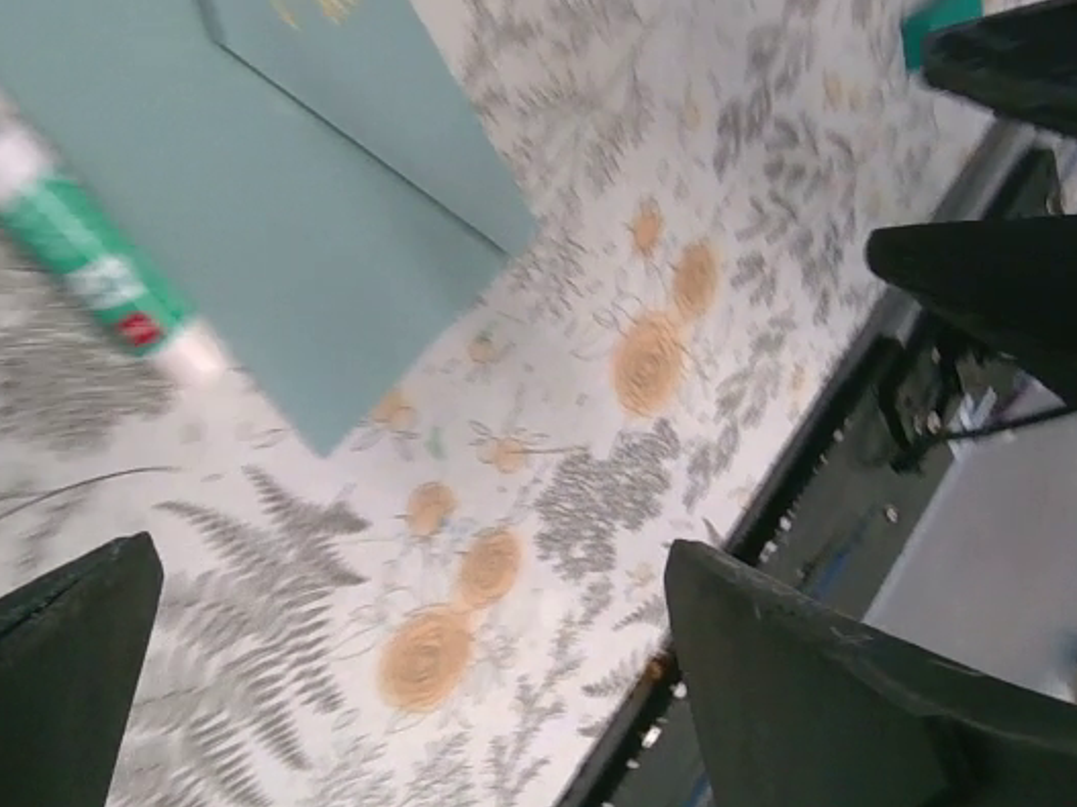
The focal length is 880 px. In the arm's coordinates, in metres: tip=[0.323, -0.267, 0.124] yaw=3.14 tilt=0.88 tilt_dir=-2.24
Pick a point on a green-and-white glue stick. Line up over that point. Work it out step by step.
Green-and-white glue stick: at (7, 174)
Spot straight below the gripper: (153, 441)
Offset right in the picture ≈ -0.034 m
Offset up in the picture ≈ 0.069 m
Picture right, in the arm's axes = (cos(yaw), sin(yaw)) = (cos(3.14), sin(3.14)) = (-1.000, 0.002)
Picture up, in the arm's axes = (-sin(yaw), cos(yaw)) = (-0.002, -1.000)
Move = offset right × picture right + offset up × picture up = -0.034 × (-1.000, 0.002) + 0.069 × (-0.002, -1.000) = (0.034, -0.069) m
Target = tip + move = (0.323, -0.267) + (0.034, -0.069) = (0.357, -0.336) m
Length of the move = √(0.034² + (-0.069)²) = 0.077 m
Lined up before the move (within 0.02 m)? 0.077 ≥ 0.02, so no
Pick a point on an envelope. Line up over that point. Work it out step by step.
Envelope: at (229, 78)
Spot straight below the gripper: (153, 441)
Offset right in the picture ≈ 0.026 m
Offset up in the picture ≈ 0.096 m
Picture right, in the arm's axes = (cos(yaw), sin(yaw)) = (cos(3.14), sin(3.14)) = (-1.000, 0.002)
Picture up, in the arm's axes = (-sin(yaw), cos(yaw)) = (-0.002, -1.000)
Move = offset right × picture right + offset up × picture up = 0.026 × (-1.000, 0.002) + 0.096 × (-0.002, -1.000) = (-0.026, -0.096) m
Target = tip + move = (0.323, -0.267) + (-0.026, -0.096) = (0.297, -0.363) m
Length of the move = √((-0.026)² + (-0.096)²) = 0.099 m
Lined up before the move (within 0.02 m)? 0.099 ≥ 0.02, so no
